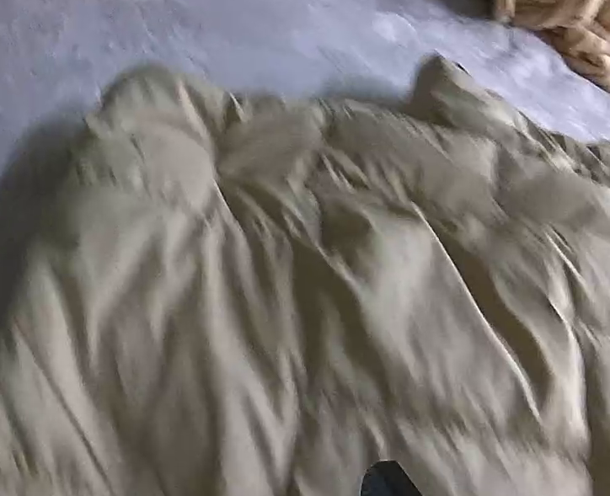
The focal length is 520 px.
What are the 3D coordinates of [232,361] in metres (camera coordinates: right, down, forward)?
(-0.024, 0.039, 0.174)

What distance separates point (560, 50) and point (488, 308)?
1.581 feet

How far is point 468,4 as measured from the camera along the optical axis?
507 mm

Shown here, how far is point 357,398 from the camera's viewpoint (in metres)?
0.17

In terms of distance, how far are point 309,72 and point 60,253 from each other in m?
0.23

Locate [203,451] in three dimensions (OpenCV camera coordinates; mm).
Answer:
(-32, 66, 159)

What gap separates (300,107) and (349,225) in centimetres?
8.1

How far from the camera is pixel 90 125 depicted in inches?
8.29

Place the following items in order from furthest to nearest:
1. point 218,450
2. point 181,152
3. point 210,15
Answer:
1. point 210,15
2. point 181,152
3. point 218,450

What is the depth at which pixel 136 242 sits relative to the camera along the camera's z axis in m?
0.19

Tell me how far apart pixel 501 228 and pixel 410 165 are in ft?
0.17

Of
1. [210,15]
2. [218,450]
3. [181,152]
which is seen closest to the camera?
[218,450]

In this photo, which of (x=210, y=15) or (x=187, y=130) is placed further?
(x=210, y=15)

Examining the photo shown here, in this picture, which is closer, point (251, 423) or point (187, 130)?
point (251, 423)

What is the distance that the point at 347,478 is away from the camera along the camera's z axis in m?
0.16

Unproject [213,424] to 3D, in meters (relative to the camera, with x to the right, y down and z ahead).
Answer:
(-0.029, 0.058, 0.163)

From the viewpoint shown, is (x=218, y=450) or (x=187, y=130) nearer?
(x=218, y=450)

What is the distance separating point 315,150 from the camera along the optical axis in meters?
0.25

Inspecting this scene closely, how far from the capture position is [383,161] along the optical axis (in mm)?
248

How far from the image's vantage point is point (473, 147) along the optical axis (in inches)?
10.11

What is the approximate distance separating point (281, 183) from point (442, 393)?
4.38 inches

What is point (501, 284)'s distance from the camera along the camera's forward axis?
201mm
